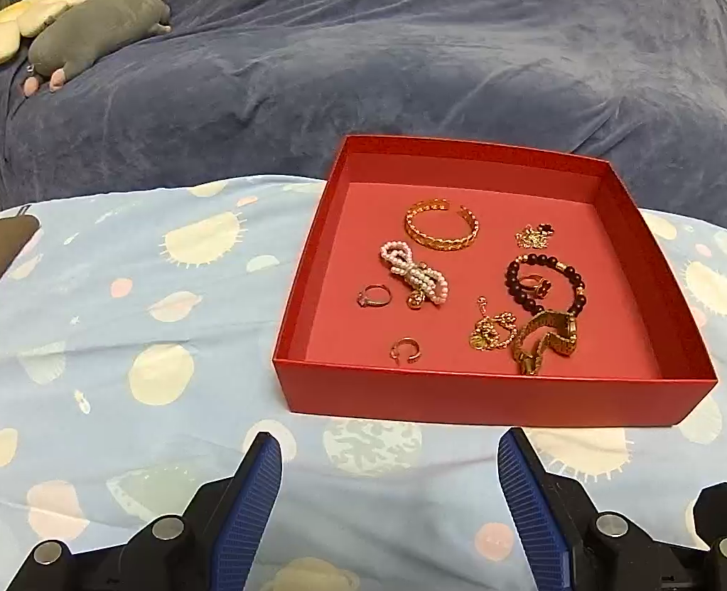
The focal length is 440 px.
How far away does the blue-grey throw at (x=426, y=31) sit from the point where this was shot?
Answer: 82.3 cm
How far does the gold watch at (x=546, y=337) lie from the point of view of this shot?
Answer: 25.8 cm
Depth to the shallow red box at (x=489, y=401), please.
Answer: 20.7 cm
ok so the pearl bow clip at (x=415, y=274) and point (x=94, y=92), which one is further away from the camera in this shot
Answer: point (x=94, y=92)
what is distance of point (x=385, y=96) to the camera
Answer: 72.6 cm
Camera-to-point (x=383, y=398) range?
Answer: 21.4 cm
